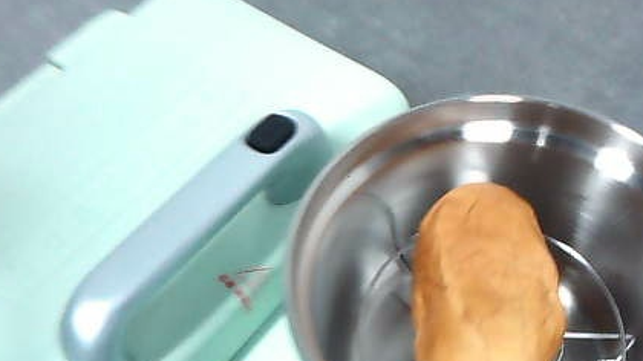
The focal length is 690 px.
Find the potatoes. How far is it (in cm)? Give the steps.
Position in the image: (487, 297)
Edge pixels: (410, 306), (563, 294)
Size in the image = √((563 - 410)² + (306 - 294)²) = 153 px
Physical size ≈ 5.6 cm
Distance = focal length · physical size / size in the image = 690 · 5.6 / 153 = 25.3 cm
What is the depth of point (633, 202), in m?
0.269
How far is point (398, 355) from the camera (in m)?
0.288
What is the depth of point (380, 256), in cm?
29.0
